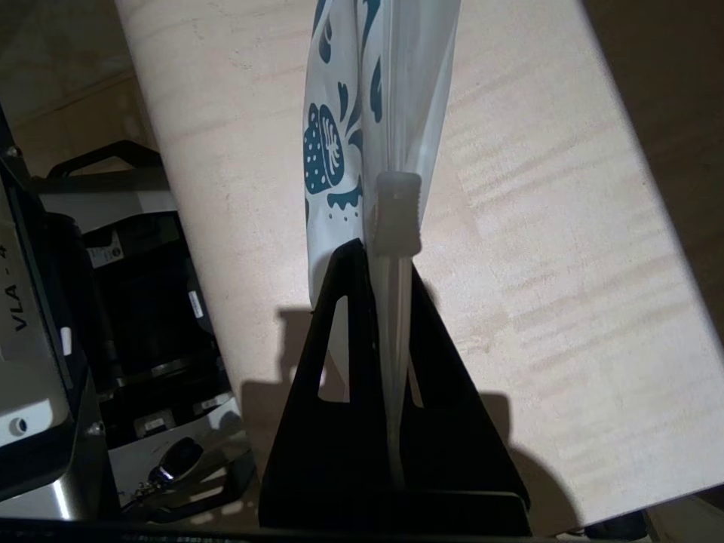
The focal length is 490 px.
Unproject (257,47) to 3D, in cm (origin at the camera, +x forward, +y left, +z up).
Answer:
(22.4, 4.9, 10.5)

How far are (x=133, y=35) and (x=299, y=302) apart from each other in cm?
15.9

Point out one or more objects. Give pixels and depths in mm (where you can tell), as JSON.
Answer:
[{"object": "translucent slider", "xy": [397, 211]}, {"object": "printed bag", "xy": [370, 97]}, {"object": "pale wooden table", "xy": [558, 249], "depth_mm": 217}]

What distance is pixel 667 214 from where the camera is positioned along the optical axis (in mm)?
218

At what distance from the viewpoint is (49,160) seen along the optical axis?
1.025 m

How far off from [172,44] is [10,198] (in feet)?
0.689

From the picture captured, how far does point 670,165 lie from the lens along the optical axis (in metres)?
0.220

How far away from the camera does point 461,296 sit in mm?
215

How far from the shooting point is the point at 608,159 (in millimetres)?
220

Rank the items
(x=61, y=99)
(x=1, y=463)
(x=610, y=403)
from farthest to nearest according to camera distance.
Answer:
1. (x=61, y=99)
2. (x=1, y=463)
3. (x=610, y=403)

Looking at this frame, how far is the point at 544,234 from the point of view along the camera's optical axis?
217 millimetres

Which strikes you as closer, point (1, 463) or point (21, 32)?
point (1, 463)

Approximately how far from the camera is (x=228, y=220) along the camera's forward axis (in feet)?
0.721

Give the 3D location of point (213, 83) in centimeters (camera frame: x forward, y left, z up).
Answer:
(22.3, 7.0, 8.9)

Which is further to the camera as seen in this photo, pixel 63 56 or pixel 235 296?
pixel 63 56

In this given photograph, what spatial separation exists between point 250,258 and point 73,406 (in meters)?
0.214

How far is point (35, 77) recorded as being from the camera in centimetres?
104.1

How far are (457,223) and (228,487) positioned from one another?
26.16 inches
